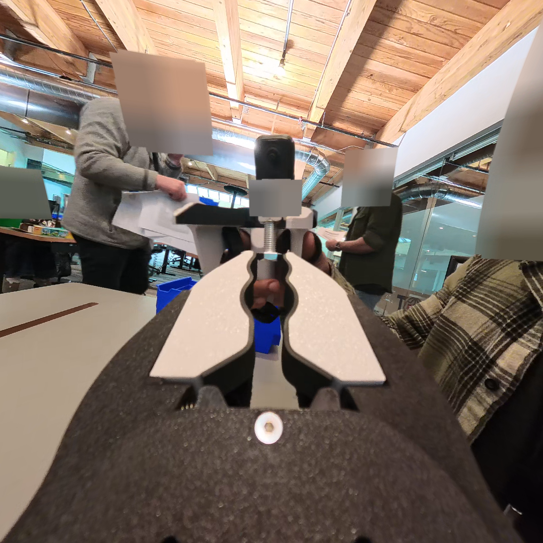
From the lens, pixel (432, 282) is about 325.0 centimeters away.
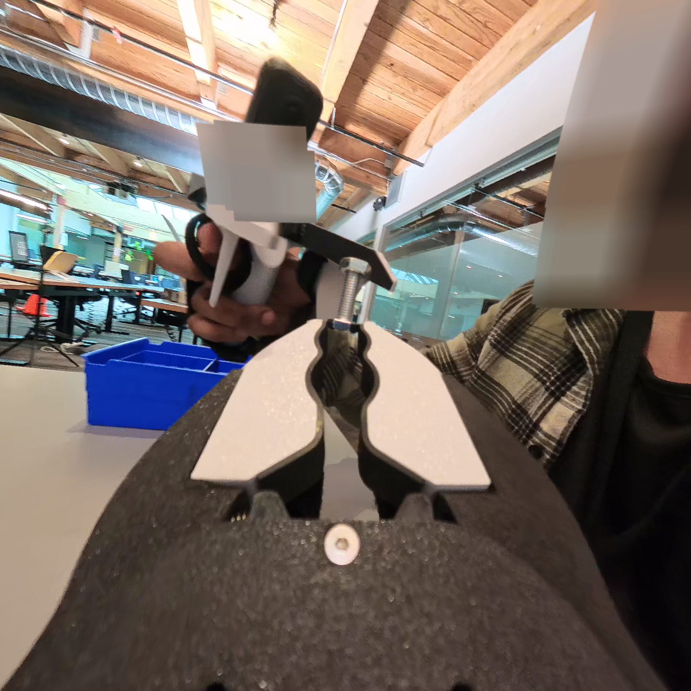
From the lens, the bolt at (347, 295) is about 13.2 centimeters away.
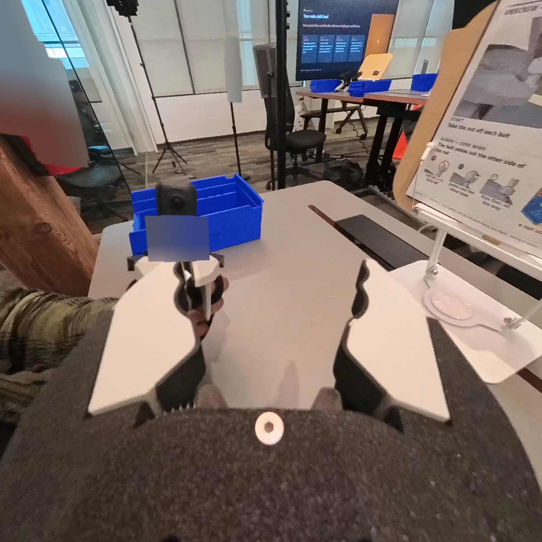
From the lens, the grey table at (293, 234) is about 59.1 centimeters away.
